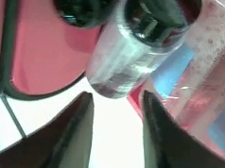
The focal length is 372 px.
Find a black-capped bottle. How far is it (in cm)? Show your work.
Pixel: (138, 39)
Edge pixels: (110, 16), (172, 52)
Apparent size = √((172 − 110)² + (52 − 16)²) = 72 px
True size ≈ 3.3 cm
Depth = focal length × true size ÷ apparent size = 372 × 3.3 ÷ 72 = 17.0 cm
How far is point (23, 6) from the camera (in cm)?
17.1
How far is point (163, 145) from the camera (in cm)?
9.0
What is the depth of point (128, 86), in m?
0.199
